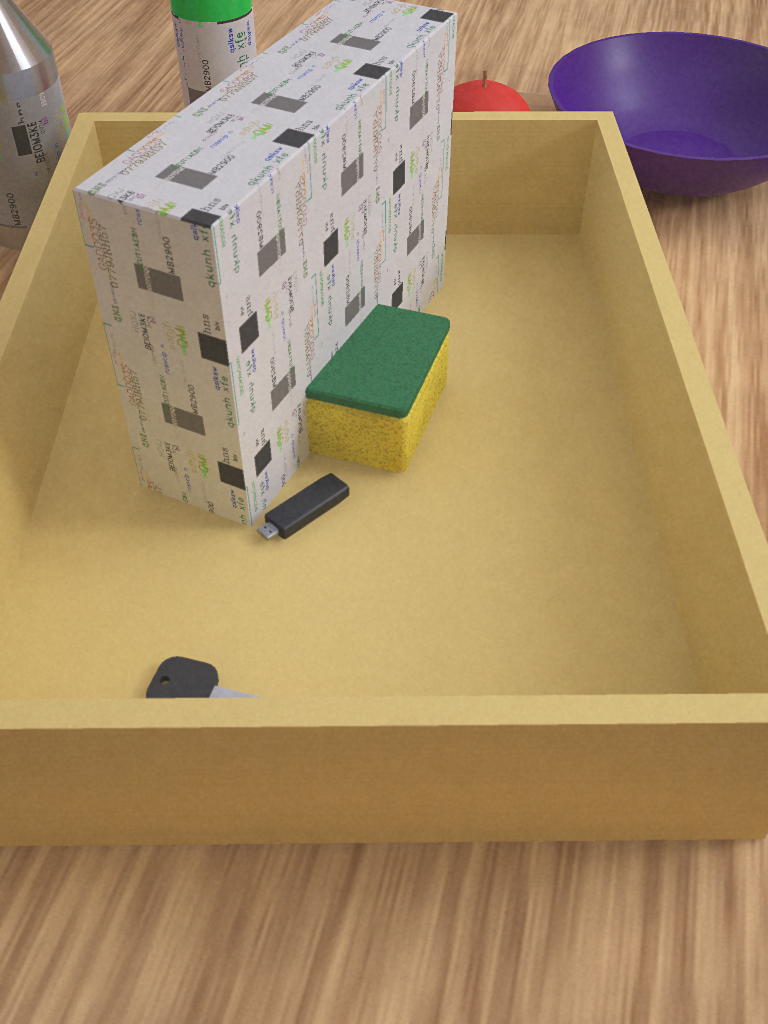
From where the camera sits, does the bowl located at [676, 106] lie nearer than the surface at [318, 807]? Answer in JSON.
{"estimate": false}
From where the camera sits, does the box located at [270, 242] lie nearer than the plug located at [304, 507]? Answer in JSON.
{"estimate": true}
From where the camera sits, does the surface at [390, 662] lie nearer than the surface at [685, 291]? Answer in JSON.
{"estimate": true}
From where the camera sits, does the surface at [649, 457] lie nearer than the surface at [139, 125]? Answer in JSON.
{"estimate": true}
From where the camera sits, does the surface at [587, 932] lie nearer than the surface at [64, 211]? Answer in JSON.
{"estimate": true}
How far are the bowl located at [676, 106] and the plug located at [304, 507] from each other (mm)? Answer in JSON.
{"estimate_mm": 459}
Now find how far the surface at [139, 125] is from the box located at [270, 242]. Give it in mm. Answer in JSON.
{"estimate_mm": 236}
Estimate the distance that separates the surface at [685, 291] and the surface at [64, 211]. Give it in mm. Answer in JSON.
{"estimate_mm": 342}
